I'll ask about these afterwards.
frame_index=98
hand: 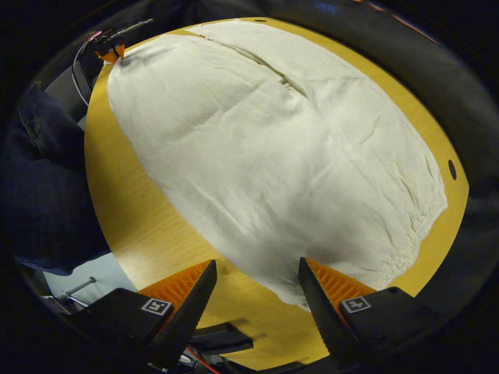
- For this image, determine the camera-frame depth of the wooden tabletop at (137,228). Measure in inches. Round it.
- 6 inches
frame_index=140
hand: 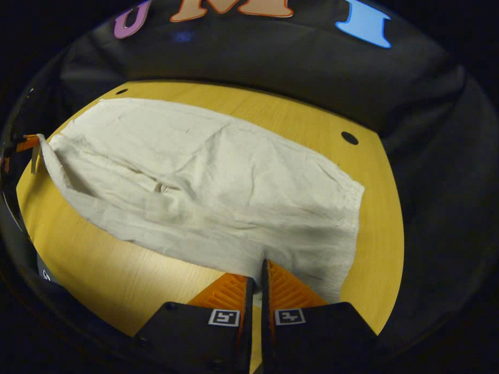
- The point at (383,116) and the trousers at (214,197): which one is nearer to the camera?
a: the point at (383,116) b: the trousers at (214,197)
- b: the trousers at (214,197)
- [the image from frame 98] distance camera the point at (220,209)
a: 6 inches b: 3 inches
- a: 6 inches
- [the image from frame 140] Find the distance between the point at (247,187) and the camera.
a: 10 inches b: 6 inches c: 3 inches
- a: 10 inches
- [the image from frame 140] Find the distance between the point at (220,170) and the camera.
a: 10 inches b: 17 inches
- a: 10 inches
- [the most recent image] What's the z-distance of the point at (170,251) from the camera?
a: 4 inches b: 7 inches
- b: 7 inches
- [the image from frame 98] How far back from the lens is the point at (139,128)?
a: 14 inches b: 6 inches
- b: 6 inches
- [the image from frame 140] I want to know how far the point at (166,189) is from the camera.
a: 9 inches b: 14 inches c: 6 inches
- a: 9 inches
